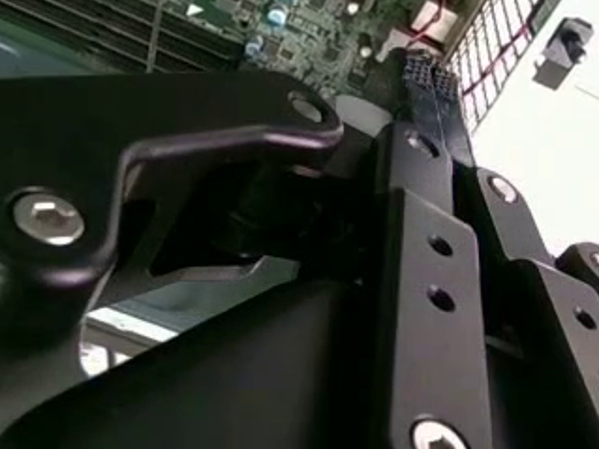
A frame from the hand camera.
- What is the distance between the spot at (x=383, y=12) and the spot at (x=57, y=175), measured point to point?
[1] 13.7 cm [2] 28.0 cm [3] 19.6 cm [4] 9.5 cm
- [2] 28.0 cm
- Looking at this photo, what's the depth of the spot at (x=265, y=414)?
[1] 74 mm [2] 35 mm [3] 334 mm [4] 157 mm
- [1] 74 mm
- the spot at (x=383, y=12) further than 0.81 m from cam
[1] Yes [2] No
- [2] No
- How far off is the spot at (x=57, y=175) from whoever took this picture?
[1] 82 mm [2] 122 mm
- [1] 82 mm
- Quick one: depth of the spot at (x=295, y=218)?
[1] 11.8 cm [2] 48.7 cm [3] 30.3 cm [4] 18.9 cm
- [1] 11.8 cm
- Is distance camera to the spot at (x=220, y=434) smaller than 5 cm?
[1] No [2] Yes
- [1] No
